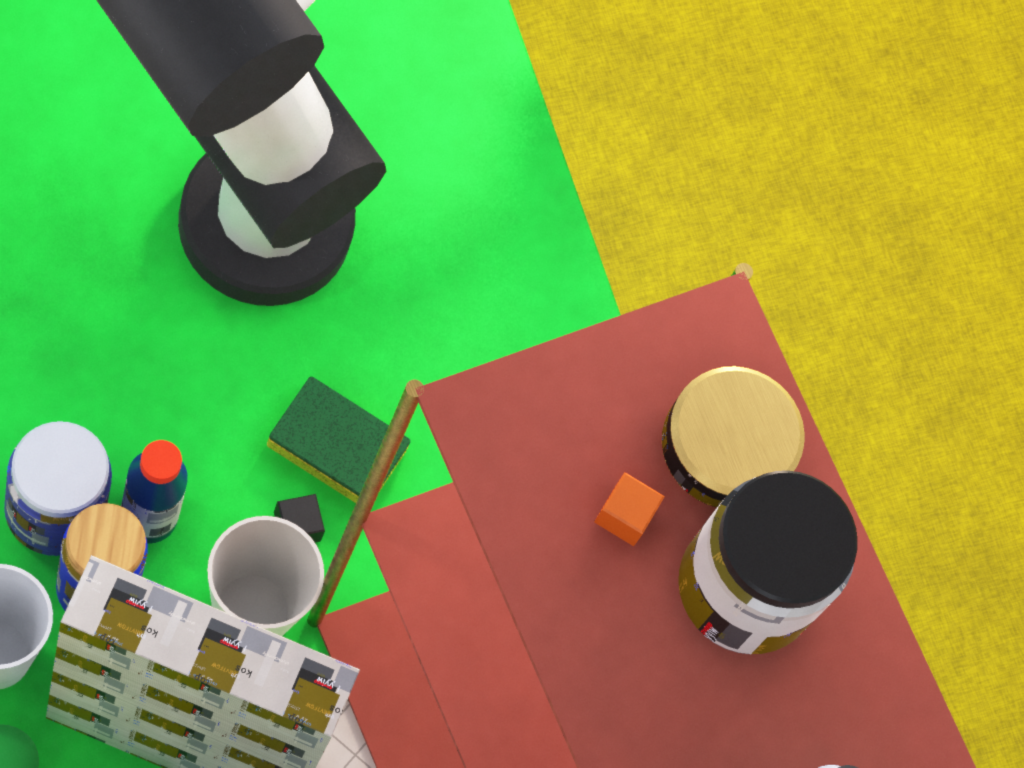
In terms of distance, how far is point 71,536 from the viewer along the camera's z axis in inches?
93.24

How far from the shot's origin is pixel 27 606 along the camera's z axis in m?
2.417

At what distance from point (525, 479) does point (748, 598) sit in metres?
0.178

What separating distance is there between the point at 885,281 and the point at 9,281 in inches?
44.55

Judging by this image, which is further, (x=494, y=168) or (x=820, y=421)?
(x=820, y=421)

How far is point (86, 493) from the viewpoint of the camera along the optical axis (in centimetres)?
240.3

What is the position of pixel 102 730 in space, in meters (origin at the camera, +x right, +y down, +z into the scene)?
(-0.307, 0.260, 2.420)

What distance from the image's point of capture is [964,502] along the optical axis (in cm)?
330.6

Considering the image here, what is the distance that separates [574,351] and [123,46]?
75.8 centimetres

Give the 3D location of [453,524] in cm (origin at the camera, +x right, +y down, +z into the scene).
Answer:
(-4.1, 9.9, 226.7)

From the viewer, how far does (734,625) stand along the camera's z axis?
1935 millimetres

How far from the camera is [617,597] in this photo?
1982mm

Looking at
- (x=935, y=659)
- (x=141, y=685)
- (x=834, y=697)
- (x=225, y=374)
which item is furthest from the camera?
(x=935, y=659)

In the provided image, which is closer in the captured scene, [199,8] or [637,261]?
[199,8]

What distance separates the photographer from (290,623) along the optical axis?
2.396 metres

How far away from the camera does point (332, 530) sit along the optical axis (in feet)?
8.337

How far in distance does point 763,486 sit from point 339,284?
2.553ft
